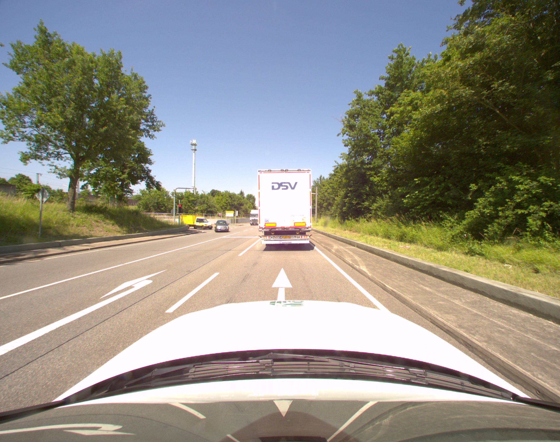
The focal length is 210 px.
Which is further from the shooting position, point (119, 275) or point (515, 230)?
point (119, 275)

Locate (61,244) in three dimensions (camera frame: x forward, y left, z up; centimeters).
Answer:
(1101, 1115, -121)

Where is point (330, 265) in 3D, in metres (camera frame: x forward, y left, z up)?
(7.08, -1.70, -1.48)

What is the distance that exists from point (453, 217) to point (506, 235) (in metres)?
2.06

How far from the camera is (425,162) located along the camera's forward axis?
9852mm

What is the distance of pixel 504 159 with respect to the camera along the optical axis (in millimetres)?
7797

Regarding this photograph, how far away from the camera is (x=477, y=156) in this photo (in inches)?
308

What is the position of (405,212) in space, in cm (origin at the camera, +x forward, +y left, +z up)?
(1270, -762, 50)

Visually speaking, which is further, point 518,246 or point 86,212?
point 86,212

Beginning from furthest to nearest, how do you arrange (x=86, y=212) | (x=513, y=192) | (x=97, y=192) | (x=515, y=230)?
(x=97, y=192)
(x=86, y=212)
(x=513, y=192)
(x=515, y=230)

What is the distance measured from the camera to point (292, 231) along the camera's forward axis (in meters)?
12.1

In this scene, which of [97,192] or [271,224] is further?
[97,192]

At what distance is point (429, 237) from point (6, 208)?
20.6 metres

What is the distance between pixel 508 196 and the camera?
666 cm

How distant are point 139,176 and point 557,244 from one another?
35.3 metres

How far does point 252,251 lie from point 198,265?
11.5 ft

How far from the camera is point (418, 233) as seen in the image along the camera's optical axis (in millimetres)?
8671

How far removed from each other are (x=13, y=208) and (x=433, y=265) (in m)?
21.1

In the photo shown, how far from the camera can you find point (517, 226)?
19.3ft

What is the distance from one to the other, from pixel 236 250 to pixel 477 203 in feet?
30.9

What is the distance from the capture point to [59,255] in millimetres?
9471

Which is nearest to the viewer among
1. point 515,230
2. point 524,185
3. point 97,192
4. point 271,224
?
point 515,230

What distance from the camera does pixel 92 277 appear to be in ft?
19.0
